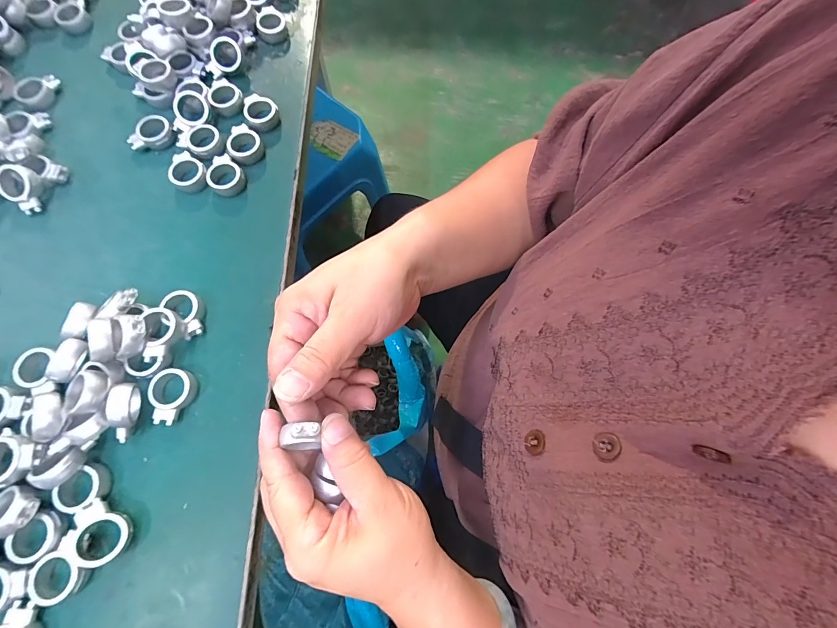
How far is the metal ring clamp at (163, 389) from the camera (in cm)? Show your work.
Edge pixels: (171, 367), (171, 425)
Physical span ≈ 3.7 cm
Span in the image = 425 - 367 = 58 px
Focal length ≈ 360 px
Depth = focal length * physical span / span in the image = 360 * 3.7 / 58 = 23.0 cm
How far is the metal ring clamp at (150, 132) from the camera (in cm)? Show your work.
Edge pixels: (127, 139), (174, 139)
Physical span ≈ 3.7 cm
Span in the image = 174 - 127 = 47 px
Depth = focal length * physical span / span in the image = 360 * 3.7 / 47 = 28.3 cm
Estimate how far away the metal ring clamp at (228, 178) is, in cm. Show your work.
Edge pixels: (213, 159), (244, 189)
Physical span ≈ 3.3 cm
Span in the image = sqrt((244 - 213)^2 + (189 - 159)^2) = 43 px
Depth = focal length * physical span / span in the image = 360 * 3.3 / 43 = 27.6 cm
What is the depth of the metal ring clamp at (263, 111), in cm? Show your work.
Edge pixels: (261, 95), (261, 132)
Physical span ≈ 3.0 cm
Span in the image = 132 - 95 = 37 px
Depth = focal length * physical span / span in the image = 360 * 3.0 / 37 = 29.2 cm
